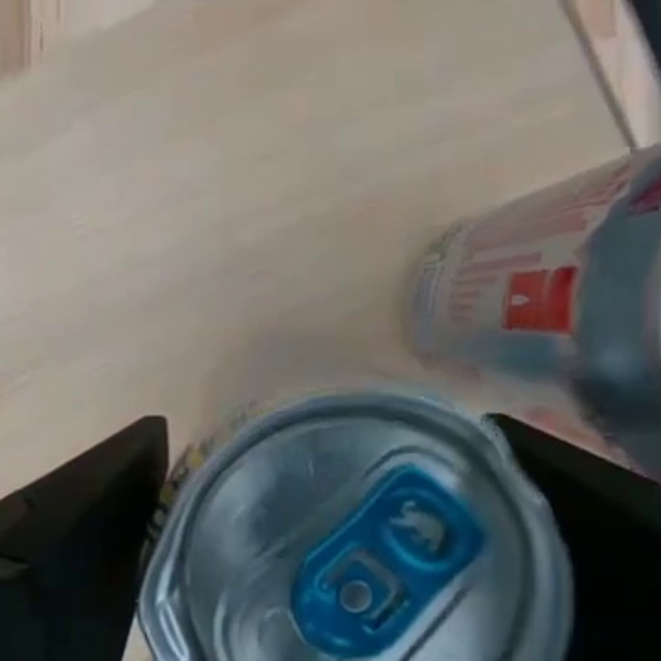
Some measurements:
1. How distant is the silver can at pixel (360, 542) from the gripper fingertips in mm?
The gap is 38 mm.
